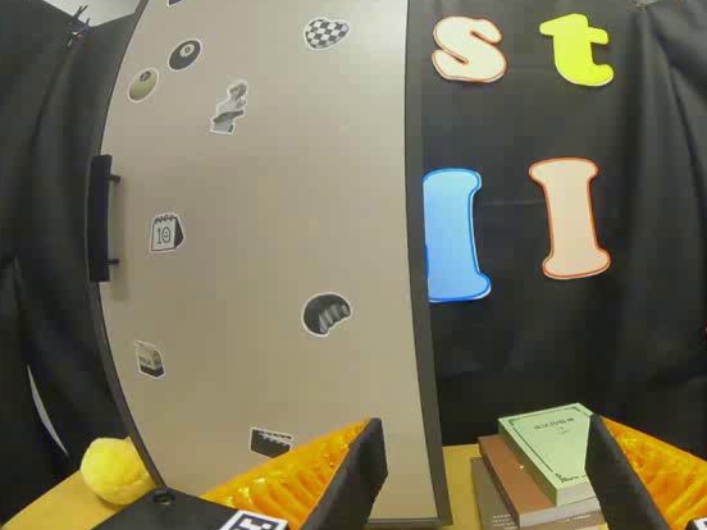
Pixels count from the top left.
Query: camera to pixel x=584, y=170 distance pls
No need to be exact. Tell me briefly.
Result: That's 87cm.
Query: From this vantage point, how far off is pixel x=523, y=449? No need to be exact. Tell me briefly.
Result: 55cm or so.
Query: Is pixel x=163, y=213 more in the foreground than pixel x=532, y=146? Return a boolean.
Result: true
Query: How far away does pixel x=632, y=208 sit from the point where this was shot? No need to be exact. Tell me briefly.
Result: 80cm or so.
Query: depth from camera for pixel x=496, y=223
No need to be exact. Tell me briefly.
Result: Roughly 91cm.
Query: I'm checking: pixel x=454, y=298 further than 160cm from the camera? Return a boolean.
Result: false
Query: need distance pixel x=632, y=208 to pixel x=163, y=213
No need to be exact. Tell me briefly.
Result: Estimated: 95cm.
